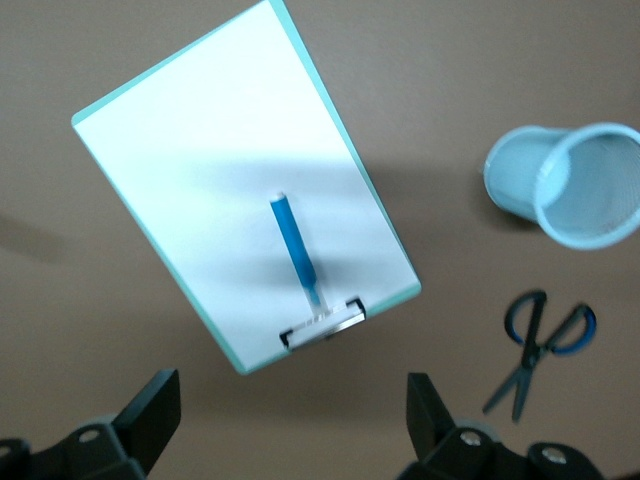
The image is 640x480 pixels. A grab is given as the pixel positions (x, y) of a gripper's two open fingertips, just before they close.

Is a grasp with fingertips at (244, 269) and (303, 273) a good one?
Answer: No

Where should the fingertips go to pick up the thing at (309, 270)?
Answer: [[279, 252], [315, 241]]

